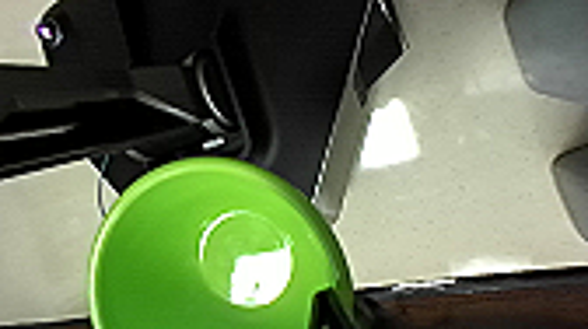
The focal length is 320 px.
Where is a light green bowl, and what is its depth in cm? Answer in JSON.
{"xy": [222, 250], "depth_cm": 19.6}
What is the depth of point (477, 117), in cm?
67.2
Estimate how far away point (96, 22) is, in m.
0.580
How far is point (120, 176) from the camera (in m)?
0.601
